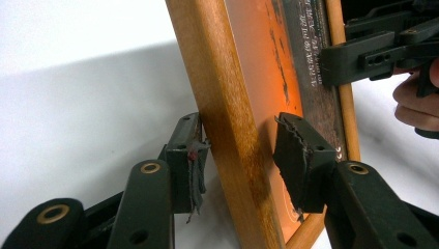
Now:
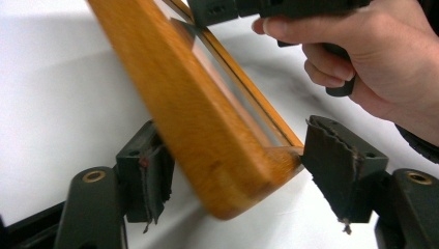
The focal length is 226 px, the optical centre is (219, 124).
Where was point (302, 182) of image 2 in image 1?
hidden
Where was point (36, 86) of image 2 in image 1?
[128, 93]
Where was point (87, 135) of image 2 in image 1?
hidden
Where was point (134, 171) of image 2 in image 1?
on the gripper
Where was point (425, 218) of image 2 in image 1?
on the gripper
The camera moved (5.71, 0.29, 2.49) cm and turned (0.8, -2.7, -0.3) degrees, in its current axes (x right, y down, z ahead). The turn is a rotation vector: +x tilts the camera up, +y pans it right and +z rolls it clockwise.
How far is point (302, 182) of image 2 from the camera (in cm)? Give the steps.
Match in image 1: hidden, so can't triangulate
Estimated depth ≈ 16.5 cm
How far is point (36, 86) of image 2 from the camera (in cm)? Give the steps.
Match in image 1: (128, 93)
Lens distortion: small
Without the rotation = (128, 93) rotated by (-0.8, 2.7, 0.3) degrees = (140, 96)
Shift in x = 140 − 36 = 104 px
Pixels from centre = 140 − 219 = -79 px
Depth = (focal length × move right − pixels from centre × move ahead) / shift = (226 × 5.71 − (-79) × 2.49) / 104 = (1290.46 − (-196.71)) / 104 = 1487.17 / 104 = 14.3 cm
